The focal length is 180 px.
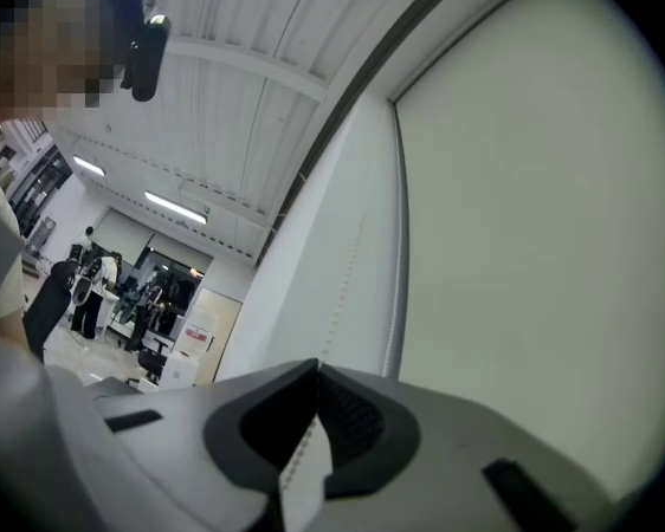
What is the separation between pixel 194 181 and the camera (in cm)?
194.7

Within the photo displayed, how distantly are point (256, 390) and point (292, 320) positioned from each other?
126 millimetres

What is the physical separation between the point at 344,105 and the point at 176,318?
170.36 inches

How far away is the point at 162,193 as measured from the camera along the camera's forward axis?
2.141 meters

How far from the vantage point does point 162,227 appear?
304.7 centimetres

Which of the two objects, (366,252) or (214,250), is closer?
(366,252)

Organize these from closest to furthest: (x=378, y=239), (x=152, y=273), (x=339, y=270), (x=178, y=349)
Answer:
(x=339, y=270), (x=378, y=239), (x=178, y=349), (x=152, y=273)

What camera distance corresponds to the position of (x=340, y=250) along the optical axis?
0.253 meters

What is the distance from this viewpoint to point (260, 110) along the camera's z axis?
3.660ft

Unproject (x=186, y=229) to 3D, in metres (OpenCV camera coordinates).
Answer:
(-3.304, -0.851, 3.277)

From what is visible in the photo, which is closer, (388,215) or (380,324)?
(380,324)

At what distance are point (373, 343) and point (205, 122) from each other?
2194mm

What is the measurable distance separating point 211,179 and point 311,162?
4.802 feet

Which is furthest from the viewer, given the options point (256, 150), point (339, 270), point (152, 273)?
point (152, 273)

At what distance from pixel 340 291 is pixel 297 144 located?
1604 mm

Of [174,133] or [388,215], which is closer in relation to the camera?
[388,215]

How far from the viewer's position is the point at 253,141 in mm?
1381

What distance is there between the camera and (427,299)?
24.6cm

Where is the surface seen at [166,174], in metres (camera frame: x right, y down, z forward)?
(-2.320, -1.333, 1.758)

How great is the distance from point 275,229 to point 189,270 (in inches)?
100.04

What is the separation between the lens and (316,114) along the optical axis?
954mm

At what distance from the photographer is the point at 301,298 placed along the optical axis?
201 mm

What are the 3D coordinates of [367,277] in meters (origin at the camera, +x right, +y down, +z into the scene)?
(0.054, 0.017, 0.271)
